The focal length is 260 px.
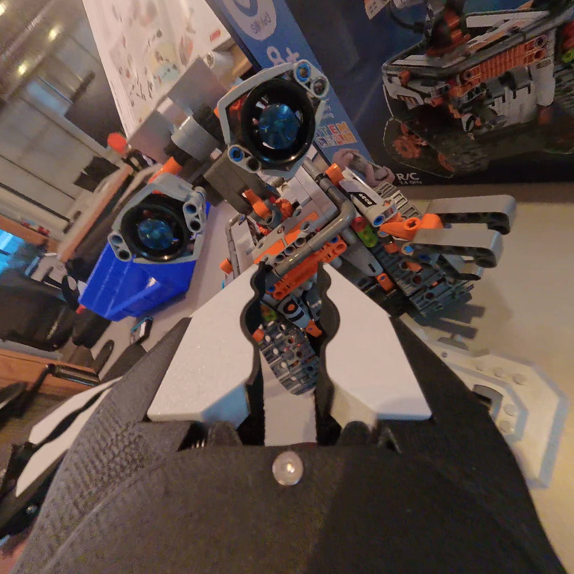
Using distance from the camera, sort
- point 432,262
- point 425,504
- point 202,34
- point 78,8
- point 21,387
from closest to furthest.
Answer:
point 425,504 → point 432,262 → point 202,34 → point 21,387 → point 78,8

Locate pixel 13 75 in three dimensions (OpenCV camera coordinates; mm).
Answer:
(-4642, -3593, 4535)

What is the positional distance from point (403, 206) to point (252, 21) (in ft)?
0.591

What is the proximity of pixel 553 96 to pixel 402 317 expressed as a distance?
0.153 m

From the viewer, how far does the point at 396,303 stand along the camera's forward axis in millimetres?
173

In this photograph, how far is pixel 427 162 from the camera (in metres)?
0.225

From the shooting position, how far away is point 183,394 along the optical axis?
2.63 inches

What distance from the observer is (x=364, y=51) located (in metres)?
0.167

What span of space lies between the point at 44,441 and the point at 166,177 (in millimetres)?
242

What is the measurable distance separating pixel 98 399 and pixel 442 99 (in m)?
0.337

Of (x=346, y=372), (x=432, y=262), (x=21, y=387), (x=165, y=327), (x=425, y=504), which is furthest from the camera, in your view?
(x=21, y=387)

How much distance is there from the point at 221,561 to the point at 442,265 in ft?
0.433

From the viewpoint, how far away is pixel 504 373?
128mm

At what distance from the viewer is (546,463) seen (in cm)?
10.8

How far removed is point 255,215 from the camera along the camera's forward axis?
0.500 feet

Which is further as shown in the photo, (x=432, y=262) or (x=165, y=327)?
(x=165, y=327)

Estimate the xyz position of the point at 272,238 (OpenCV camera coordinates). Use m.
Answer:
(-0.008, -0.028, 0.151)

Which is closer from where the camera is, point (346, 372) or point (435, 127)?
point (346, 372)

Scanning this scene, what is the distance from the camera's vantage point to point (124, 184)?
1.820 m

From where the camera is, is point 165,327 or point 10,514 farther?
point 165,327

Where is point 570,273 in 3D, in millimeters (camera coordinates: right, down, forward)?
(176, -9, 157)

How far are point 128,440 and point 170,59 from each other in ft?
1.507

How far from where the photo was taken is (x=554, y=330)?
149mm
